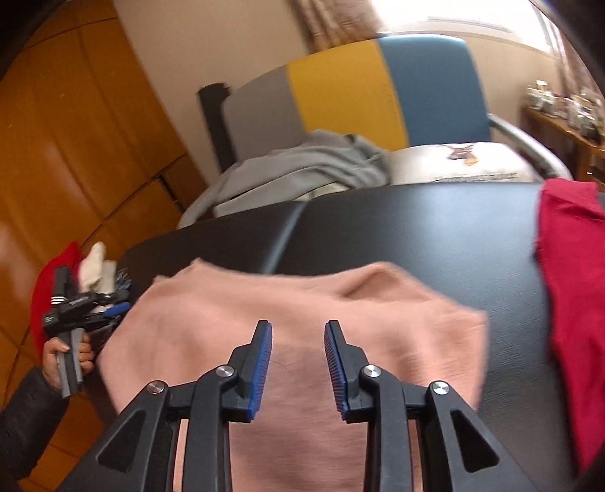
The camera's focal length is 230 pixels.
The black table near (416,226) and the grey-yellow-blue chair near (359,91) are 70.1 centimetres apart.
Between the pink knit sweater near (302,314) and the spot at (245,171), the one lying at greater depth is the spot at (245,171).
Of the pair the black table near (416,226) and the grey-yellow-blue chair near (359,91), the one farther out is the grey-yellow-blue chair.
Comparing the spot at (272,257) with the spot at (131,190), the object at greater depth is the spot at (131,190).
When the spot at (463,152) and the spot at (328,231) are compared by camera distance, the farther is the spot at (463,152).
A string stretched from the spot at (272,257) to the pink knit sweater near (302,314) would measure 17.8 centimetres.
